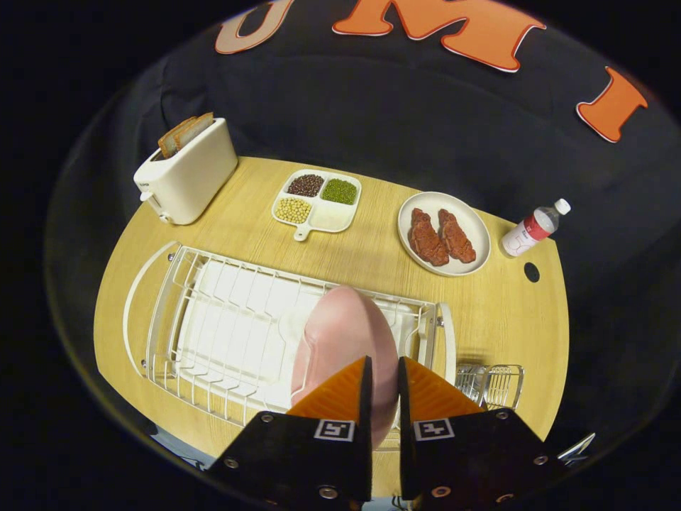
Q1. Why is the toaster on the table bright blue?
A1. The toaster isn't blue; it's white or cream.

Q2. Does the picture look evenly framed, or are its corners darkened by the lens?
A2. The corners are dark, with a wide fisheye-style view curving the scene.

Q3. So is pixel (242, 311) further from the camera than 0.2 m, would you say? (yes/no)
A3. Yes

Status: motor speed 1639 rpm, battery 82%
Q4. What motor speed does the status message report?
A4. 1639 rpm

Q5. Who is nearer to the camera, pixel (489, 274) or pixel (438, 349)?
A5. Pixel (438, 349)

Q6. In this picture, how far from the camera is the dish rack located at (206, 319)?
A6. 0.302 m

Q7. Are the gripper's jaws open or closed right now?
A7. Nearly closed

